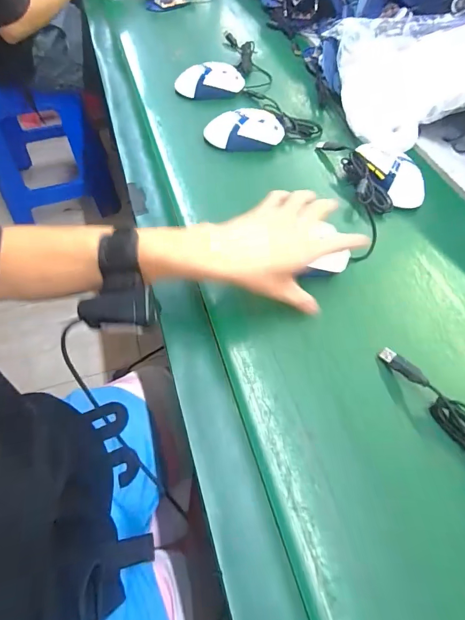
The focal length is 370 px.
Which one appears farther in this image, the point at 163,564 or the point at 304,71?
the point at 304,71

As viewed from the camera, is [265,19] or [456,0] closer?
[456,0]

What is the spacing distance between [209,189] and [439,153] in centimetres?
38.5

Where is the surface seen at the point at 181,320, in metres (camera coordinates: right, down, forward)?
(-0.055, 0.005, 0.384)

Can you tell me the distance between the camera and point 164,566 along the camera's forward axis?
0.500 metres

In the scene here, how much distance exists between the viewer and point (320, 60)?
0.662 meters

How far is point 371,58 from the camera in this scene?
1.978ft

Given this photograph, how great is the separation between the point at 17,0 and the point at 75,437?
3.085 ft

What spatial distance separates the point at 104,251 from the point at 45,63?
964 millimetres

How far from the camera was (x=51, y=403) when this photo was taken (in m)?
0.501

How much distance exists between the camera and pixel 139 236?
326mm

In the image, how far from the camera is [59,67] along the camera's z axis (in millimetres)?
912

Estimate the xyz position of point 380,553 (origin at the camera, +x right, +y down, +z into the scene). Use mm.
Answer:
(113, 184, 346)

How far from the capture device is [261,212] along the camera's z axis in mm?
374

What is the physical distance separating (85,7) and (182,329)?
39.41 inches

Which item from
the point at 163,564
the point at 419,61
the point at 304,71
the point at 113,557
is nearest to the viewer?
the point at 113,557

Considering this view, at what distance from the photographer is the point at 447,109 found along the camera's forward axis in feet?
1.829

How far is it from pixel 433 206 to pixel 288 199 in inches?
12.99

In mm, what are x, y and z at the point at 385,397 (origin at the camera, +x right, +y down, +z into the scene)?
(148, 78, 404)

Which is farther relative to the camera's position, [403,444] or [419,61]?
[419,61]

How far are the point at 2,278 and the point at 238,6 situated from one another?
99.5 cm

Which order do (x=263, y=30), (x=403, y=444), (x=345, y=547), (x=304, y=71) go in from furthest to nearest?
(x=263, y=30), (x=304, y=71), (x=403, y=444), (x=345, y=547)

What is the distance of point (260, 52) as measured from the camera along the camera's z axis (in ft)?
2.498
